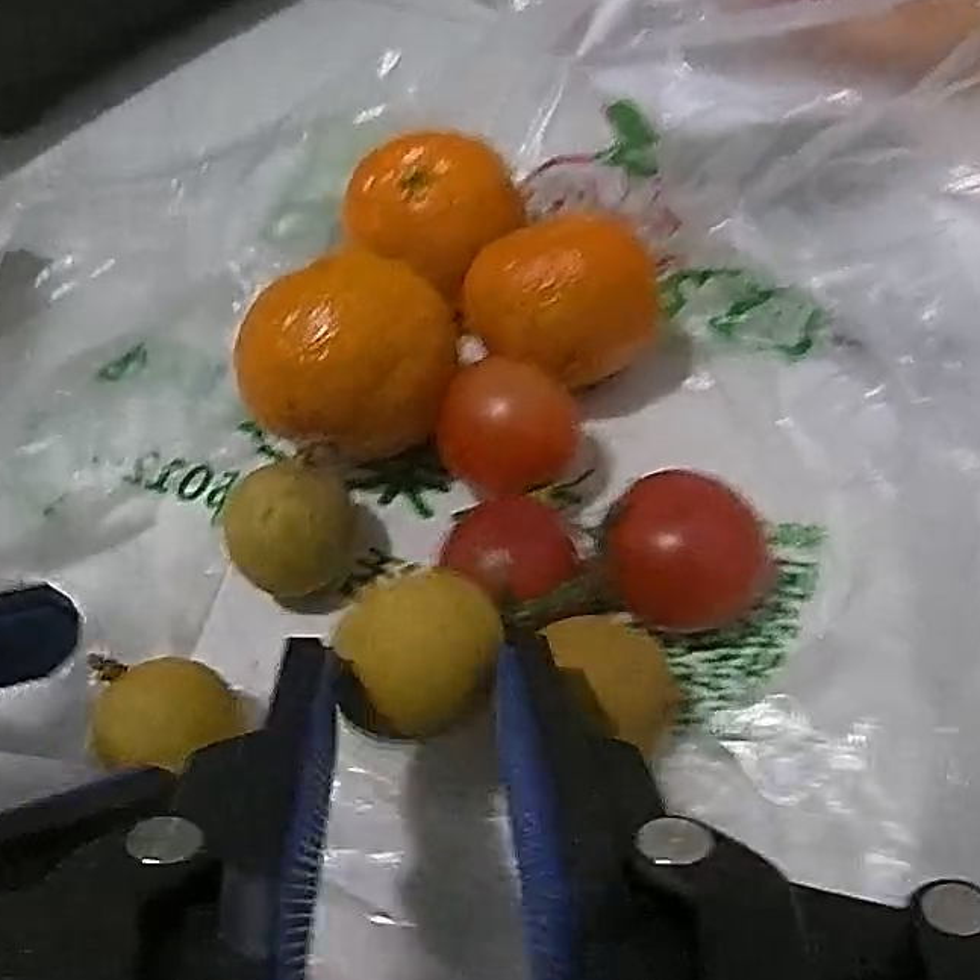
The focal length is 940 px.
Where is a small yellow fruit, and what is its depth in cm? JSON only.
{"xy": [421, 641], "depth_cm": 11.8}
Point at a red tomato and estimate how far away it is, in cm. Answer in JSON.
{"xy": [682, 546], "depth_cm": 14.4}
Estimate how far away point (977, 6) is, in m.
0.129
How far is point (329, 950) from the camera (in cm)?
12.9
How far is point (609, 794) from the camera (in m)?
0.088
